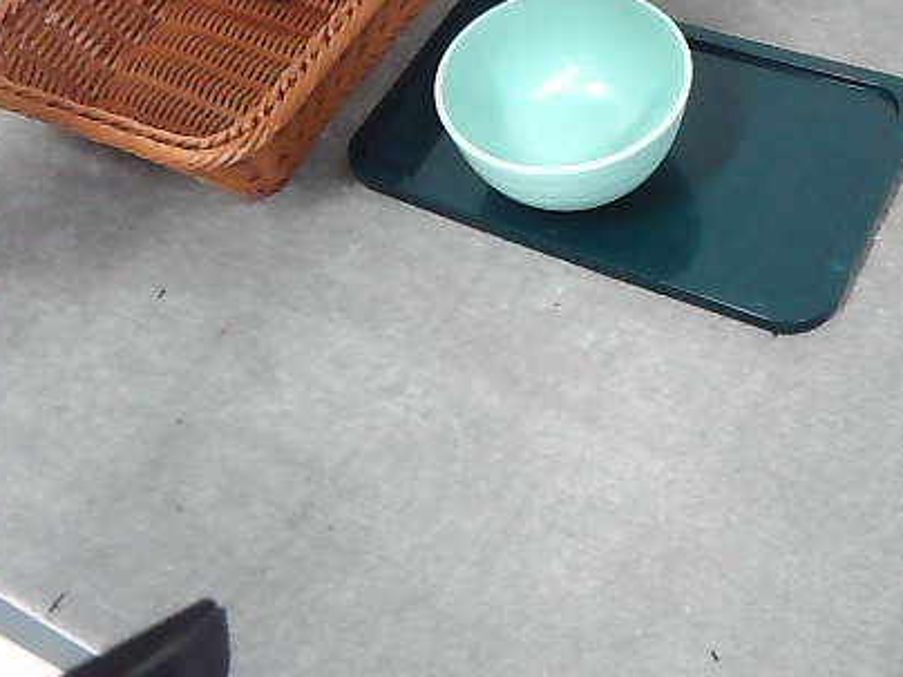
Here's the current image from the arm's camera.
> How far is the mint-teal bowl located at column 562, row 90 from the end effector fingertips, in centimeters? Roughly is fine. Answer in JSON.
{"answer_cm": 43}
